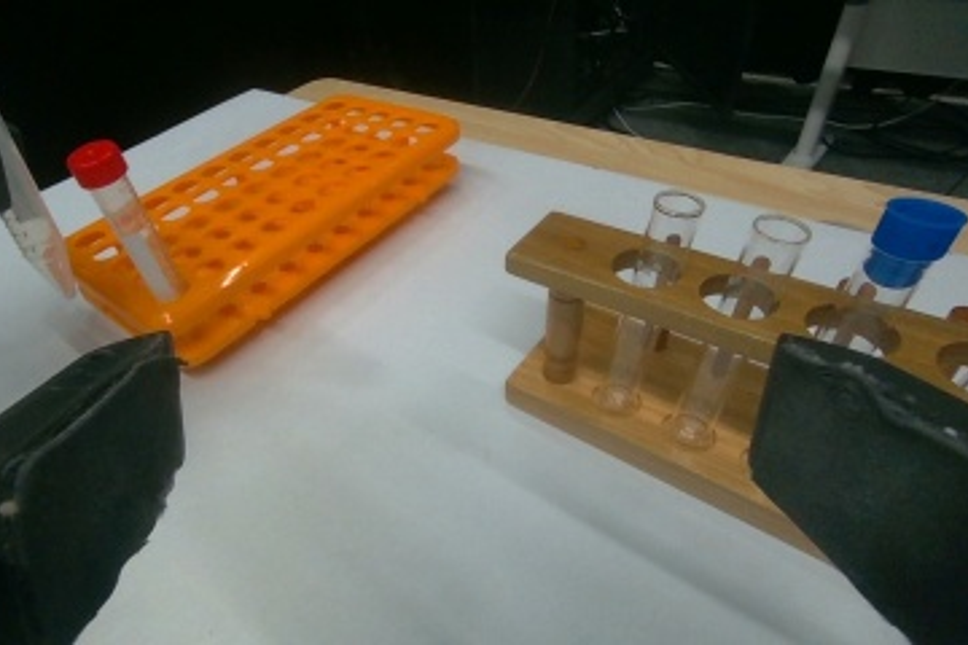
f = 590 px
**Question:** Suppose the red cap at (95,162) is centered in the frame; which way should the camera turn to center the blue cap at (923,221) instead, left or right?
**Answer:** Right

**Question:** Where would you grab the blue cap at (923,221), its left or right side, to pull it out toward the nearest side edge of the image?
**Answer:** Right

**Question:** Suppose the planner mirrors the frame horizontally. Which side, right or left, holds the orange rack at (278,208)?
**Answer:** Right

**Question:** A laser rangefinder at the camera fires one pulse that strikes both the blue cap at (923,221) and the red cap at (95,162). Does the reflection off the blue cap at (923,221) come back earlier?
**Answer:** Yes

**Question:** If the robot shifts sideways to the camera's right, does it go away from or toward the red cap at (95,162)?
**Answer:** Away from

